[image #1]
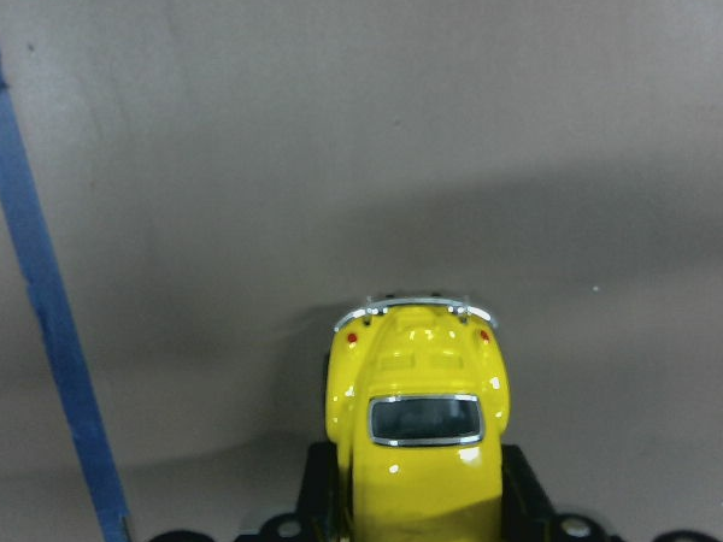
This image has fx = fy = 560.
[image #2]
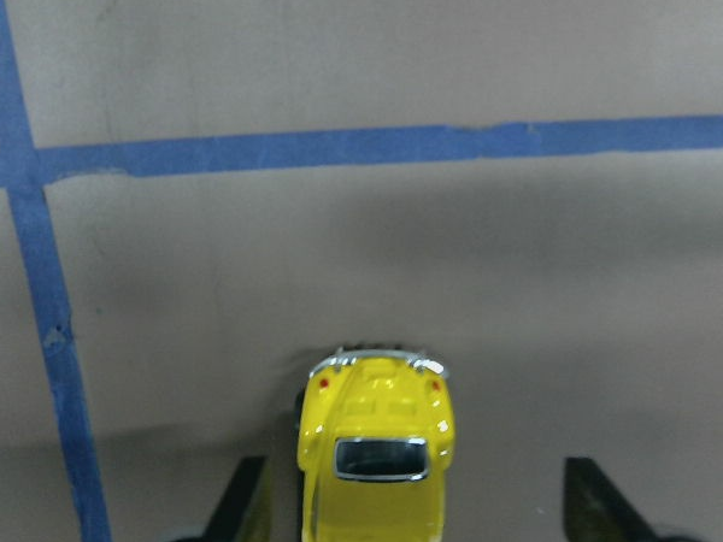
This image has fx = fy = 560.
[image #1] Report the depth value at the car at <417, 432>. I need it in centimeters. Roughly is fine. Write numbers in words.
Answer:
twelve centimetres
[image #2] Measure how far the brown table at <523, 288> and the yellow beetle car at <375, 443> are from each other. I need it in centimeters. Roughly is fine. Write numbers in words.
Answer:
seven centimetres
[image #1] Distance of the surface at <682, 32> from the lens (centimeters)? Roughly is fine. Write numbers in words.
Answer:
fourteen centimetres
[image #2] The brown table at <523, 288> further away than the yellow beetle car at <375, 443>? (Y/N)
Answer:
Y
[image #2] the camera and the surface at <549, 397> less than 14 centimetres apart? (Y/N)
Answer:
N
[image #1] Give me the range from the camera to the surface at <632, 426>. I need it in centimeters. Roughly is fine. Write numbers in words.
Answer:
seventeen centimetres
